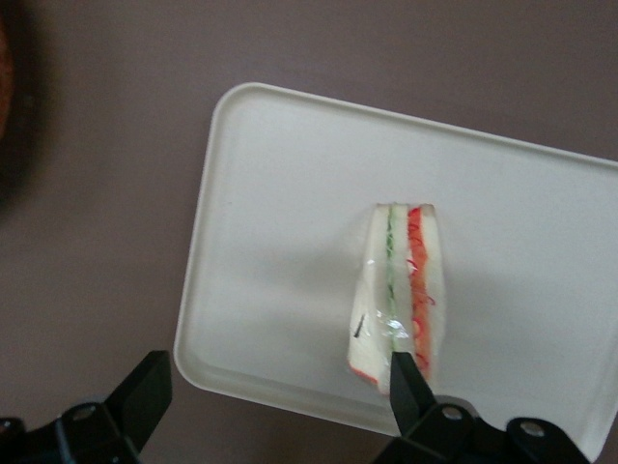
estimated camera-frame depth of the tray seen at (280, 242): 31.5 cm
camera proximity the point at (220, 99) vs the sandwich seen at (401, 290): the sandwich seen at (401, 290)
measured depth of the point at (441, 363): 32.3 cm
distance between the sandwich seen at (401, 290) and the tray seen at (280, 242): 10.9 cm
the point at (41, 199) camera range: 32.5 cm
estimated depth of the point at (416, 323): 25.9 cm
